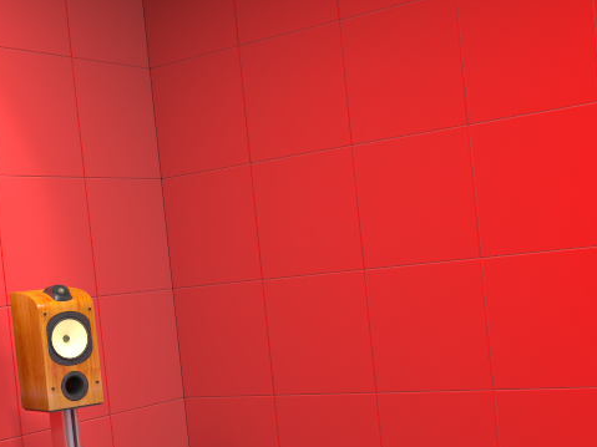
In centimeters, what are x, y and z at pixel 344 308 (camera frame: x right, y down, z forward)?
(19, 35, 451)

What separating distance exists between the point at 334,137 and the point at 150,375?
4.31 ft

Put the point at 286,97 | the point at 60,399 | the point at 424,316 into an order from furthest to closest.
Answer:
the point at 286,97
the point at 424,316
the point at 60,399

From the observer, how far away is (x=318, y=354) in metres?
4.58

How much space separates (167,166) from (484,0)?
5.28 feet

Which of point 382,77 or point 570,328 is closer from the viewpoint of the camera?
point 570,328

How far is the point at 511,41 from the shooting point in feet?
13.5

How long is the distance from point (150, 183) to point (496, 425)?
1.87 meters

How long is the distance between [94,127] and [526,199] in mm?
1820

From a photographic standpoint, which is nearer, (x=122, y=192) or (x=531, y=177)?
(x=531, y=177)

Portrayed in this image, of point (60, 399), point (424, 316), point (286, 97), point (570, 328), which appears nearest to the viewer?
point (60, 399)

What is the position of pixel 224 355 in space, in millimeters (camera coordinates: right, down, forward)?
(-324, 583, 4841)

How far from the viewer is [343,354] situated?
4.52 metres

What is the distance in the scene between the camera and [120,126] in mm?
4822

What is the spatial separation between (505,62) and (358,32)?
635 mm

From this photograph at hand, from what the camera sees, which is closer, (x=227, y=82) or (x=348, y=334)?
(x=348, y=334)

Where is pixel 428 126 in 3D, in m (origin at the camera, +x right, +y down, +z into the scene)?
(0.49, -0.37, 4.30)

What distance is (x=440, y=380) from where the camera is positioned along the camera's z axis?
169 inches

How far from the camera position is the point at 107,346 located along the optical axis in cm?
459

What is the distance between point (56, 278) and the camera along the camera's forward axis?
439 cm

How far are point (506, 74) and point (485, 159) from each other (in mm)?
317

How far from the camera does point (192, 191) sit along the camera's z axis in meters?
4.92

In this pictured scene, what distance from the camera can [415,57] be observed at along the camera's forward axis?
4327 mm
